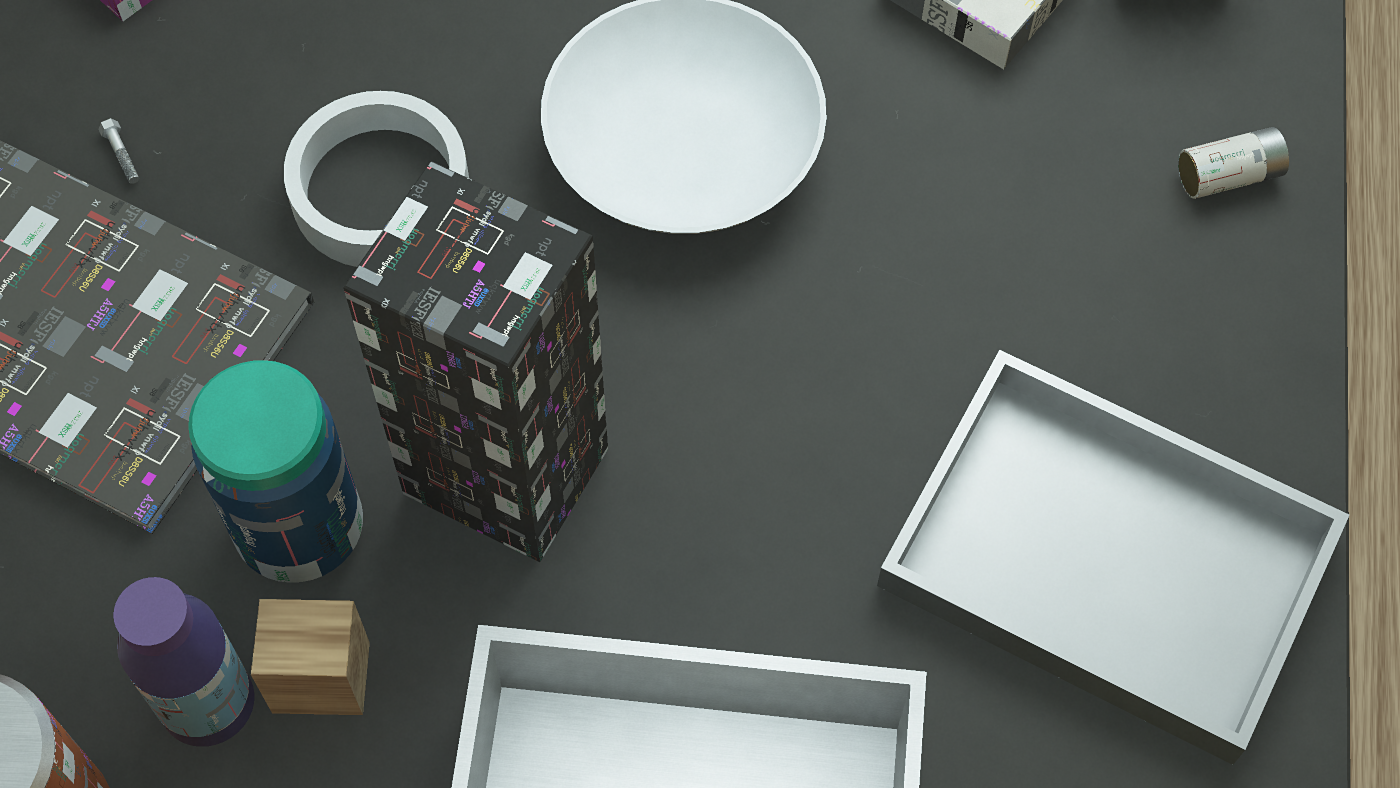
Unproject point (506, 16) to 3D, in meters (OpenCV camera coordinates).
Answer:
(-0.105, -0.205, 1.156)

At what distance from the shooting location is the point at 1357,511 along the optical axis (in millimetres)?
2060

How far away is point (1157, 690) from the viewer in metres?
0.99

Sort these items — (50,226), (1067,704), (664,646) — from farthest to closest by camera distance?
(50,226) > (1067,704) > (664,646)

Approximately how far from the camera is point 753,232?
109.7cm

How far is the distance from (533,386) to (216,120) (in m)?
0.34

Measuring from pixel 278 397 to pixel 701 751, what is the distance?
24.9cm

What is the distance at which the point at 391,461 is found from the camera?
103.8cm

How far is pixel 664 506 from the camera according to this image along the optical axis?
3.373 feet

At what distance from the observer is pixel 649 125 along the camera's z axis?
112.0 cm

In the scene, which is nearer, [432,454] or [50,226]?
[432,454]

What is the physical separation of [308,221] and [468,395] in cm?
23.4

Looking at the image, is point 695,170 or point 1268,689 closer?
point 1268,689

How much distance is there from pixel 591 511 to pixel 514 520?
0.185 feet

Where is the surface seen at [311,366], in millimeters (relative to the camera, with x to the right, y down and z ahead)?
(-193, -14, 1060)

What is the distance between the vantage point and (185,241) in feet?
3.54

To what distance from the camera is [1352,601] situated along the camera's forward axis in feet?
6.62
